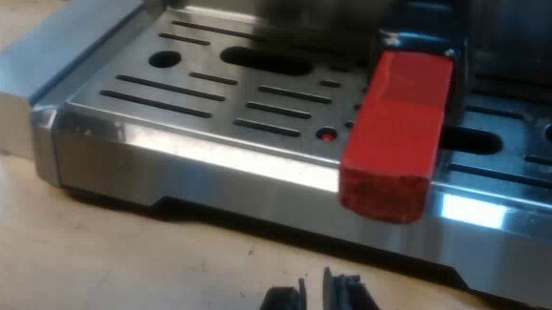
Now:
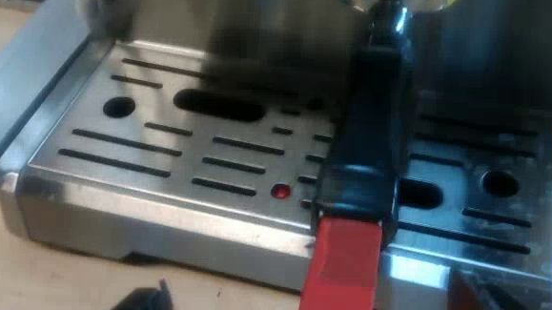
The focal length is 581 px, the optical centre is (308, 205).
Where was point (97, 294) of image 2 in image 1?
[124, 243]
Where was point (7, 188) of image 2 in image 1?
[43, 124]
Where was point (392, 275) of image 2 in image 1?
[444, 215]
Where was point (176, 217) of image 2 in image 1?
[215, 153]
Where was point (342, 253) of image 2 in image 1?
[406, 81]
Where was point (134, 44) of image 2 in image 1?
[185, 9]
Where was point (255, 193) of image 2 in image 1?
[299, 134]
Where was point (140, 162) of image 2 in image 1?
[182, 105]
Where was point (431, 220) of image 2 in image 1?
[489, 165]
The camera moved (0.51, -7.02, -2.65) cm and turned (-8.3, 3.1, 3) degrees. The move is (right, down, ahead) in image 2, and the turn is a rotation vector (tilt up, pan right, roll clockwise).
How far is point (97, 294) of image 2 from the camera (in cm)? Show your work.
In image 1: (124, 243)
Lens distortion: small
Corrected for the turn = (124, 243) rotated by (8.3, -3.1, -3) degrees = (89, 169)
Shift in y = 169 − 294 = -125 px
Pixels from centre = 169 − 205 = -36 px
Depth = (focal length × move down − pixels from centre × move ahead) ÷ shift = (581 × (-7.02) − (-36) × (-2.65)) ÷ (-125) = (-4078.62 − 95.4) ÷ (-125) = -4174.02 ÷ (-125) = 33.4 cm
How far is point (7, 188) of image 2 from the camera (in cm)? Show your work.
In image 1: (43, 124)
Lens distortion: small
Corrected for the turn = (43, 124) rotated by (8.3, -3.1, -3) degrees = (-11, 48)
Shift in y = 48 − 188 = -140 px
Pixels from centre = 48 − 205 = -157 px
Depth = (focal length × move down − pixels from centre × move ahead) ÷ shift = (581 × (-7.02) − (-157) × (-2.65)) ÷ (-140) = (-4078.62 − 416.05) ÷ (-140) = -4494.67 ÷ (-140) = 32.1 cm
